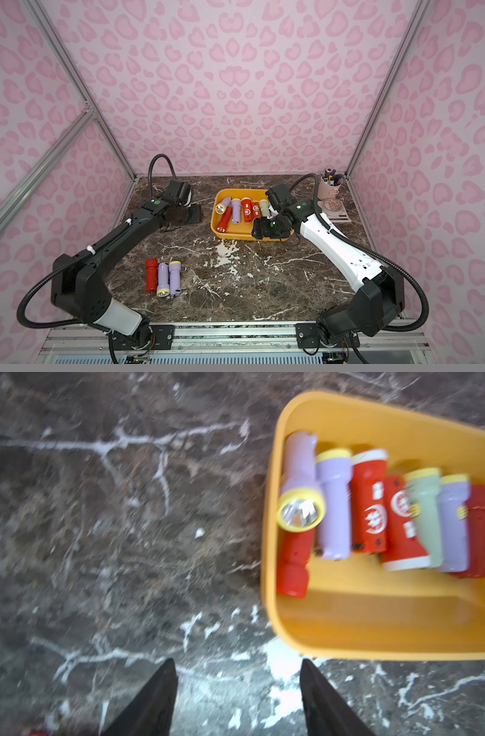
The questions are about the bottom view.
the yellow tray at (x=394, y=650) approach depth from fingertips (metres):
0.084
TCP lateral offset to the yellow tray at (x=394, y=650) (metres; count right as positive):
+0.162
